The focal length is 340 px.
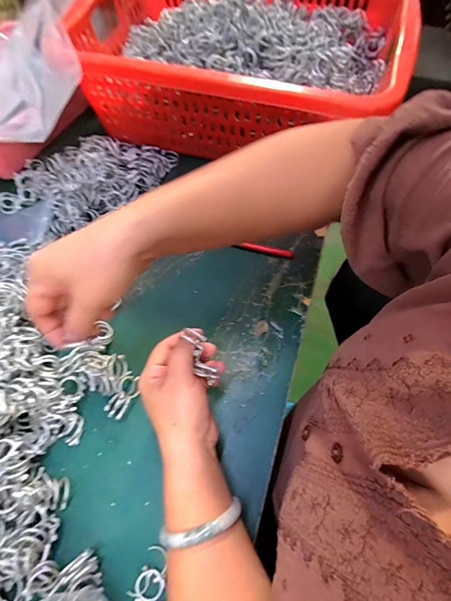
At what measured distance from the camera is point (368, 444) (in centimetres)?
19.5

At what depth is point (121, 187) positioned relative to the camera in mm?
474

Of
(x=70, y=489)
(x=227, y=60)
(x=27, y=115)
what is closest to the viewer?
(x=70, y=489)

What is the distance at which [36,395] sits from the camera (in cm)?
32.5

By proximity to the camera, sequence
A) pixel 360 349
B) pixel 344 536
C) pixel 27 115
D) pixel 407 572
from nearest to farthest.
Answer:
pixel 407 572 → pixel 344 536 → pixel 360 349 → pixel 27 115

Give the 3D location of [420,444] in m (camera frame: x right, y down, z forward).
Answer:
(0.109, 0.081, 0.189)

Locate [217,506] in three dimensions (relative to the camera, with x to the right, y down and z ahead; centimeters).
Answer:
(-0.6, 16.2, 26.8)

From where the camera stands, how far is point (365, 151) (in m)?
0.236

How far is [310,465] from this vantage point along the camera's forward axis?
0.241m

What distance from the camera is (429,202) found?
0.714 feet

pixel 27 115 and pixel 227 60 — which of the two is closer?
pixel 227 60

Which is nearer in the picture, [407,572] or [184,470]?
[407,572]

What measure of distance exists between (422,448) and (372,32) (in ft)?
1.870

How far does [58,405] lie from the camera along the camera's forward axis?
0.341m

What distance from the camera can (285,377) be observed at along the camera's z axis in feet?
1.222

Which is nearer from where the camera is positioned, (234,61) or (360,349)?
(360,349)

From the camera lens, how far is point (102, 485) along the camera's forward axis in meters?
0.328

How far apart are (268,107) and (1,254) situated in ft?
1.209

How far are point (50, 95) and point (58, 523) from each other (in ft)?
1.497

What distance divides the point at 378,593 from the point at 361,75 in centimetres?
57.0

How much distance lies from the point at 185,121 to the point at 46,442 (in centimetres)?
42.4

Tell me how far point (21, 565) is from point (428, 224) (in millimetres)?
400

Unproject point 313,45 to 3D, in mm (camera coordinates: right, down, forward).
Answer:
(109, -316, 419)
